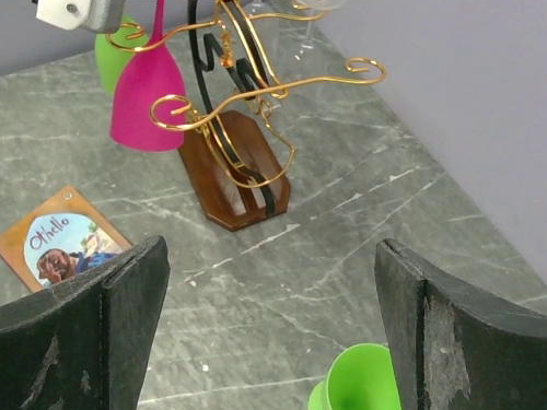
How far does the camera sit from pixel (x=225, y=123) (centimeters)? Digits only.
72.0
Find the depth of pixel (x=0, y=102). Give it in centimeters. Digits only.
73.8
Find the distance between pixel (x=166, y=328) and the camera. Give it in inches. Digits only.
22.1
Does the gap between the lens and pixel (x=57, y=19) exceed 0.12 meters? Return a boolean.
True
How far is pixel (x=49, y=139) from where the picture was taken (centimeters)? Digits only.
70.4
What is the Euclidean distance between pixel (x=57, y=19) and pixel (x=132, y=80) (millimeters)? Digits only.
170
